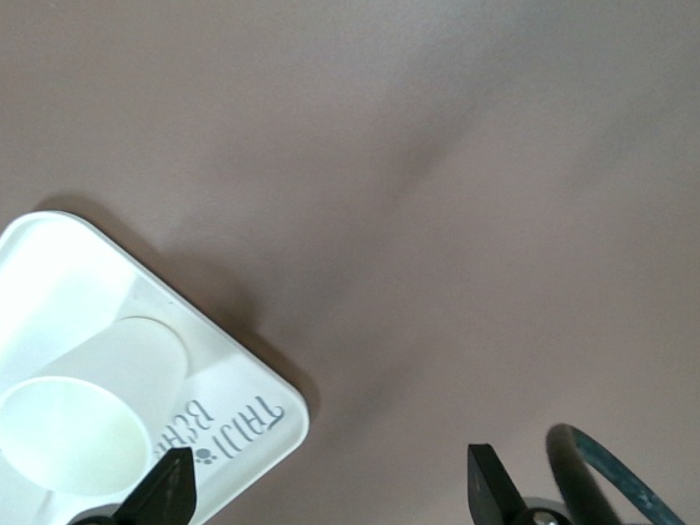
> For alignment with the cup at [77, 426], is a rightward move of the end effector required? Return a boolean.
False
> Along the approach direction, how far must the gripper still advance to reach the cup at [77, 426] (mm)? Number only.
99
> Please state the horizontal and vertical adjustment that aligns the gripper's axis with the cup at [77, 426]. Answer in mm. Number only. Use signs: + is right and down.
(-151, 34)
